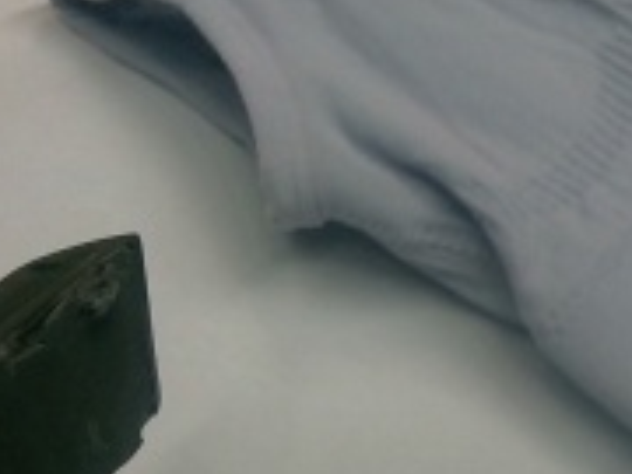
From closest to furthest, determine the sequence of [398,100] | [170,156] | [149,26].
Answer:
[398,100] → [170,156] → [149,26]

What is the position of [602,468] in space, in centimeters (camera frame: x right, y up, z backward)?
(6.7, -5.4, -16.9)

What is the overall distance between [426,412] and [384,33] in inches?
4.70

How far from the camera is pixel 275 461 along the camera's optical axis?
0.591 feet

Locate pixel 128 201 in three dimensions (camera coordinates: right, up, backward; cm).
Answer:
(-5.7, 1.1, -25.4)

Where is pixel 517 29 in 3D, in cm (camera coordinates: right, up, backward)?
(6.8, 7.0, -24.8)

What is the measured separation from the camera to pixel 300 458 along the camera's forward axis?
180mm

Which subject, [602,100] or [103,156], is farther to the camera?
[103,156]

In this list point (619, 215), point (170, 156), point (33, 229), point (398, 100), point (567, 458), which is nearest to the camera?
point (567, 458)

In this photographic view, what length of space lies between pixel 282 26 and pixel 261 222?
60mm

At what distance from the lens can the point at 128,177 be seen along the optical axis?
26.3 centimetres

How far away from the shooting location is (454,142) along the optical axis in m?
0.211

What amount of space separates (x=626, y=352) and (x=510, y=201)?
0.048 metres

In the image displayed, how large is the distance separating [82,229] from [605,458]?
164 millimetres

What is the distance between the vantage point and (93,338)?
81mm

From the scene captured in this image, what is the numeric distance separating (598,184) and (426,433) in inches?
3.33

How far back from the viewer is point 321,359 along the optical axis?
20.0cm

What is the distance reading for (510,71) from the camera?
23.3cm

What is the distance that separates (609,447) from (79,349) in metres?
0.138

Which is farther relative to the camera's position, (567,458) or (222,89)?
(222,89)

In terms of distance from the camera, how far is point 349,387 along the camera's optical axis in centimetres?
19.3

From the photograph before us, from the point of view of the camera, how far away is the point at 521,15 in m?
0.254

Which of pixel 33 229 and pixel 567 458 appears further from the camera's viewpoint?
pixel 33 229
